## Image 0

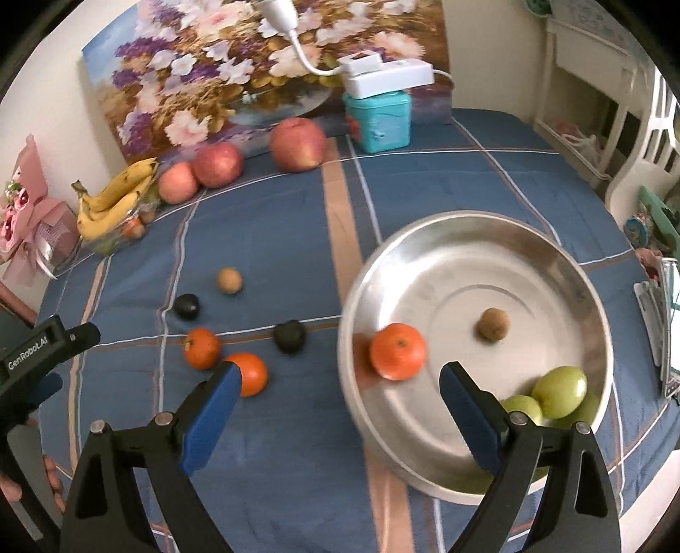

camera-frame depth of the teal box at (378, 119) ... 29cm
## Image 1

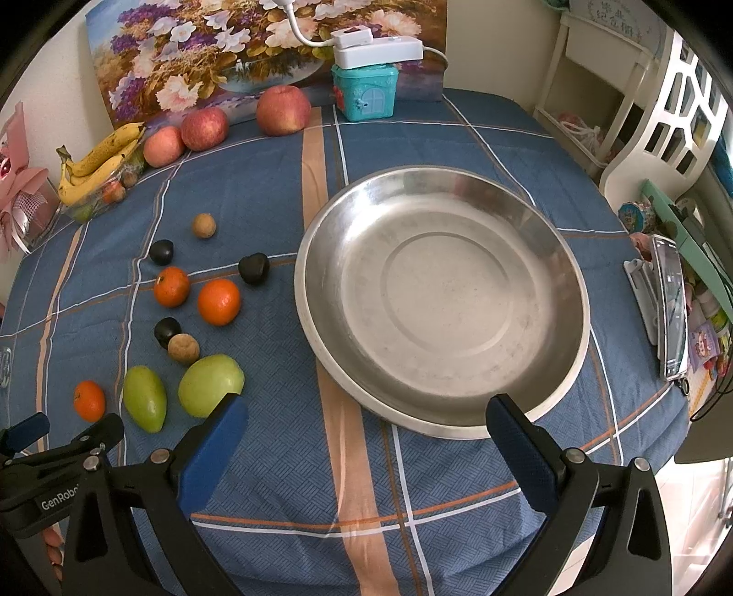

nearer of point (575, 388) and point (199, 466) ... point (199, 466)
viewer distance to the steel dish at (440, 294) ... 23cm
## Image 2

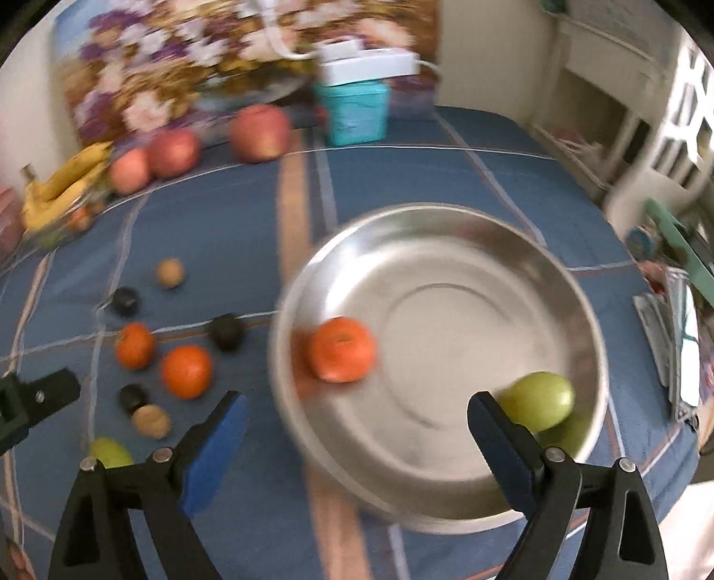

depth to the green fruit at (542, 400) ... 15cm
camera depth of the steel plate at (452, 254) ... 26cm
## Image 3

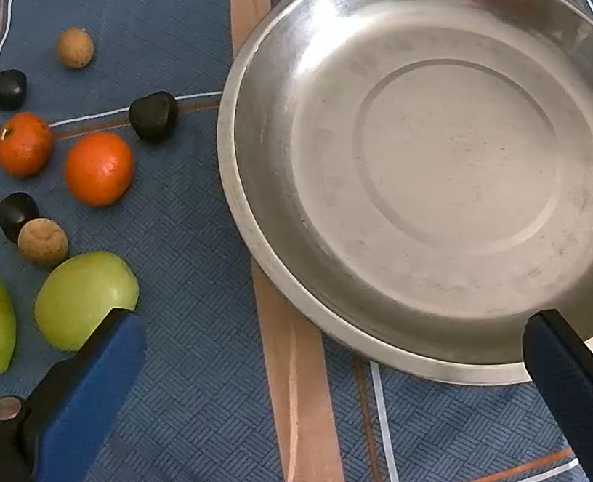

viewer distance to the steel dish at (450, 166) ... 22cm
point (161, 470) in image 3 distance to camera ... 18cm
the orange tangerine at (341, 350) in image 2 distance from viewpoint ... 18cm
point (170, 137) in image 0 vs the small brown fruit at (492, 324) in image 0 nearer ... the small brown fruit at (492, 324) in image 0
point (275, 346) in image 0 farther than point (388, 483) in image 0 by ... 7cm
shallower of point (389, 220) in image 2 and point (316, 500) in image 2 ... point (316, 500) in image 2
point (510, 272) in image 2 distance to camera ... 24cm
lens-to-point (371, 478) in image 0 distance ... 16cm
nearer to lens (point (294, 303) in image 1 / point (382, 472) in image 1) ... point (382, 472) in image 1
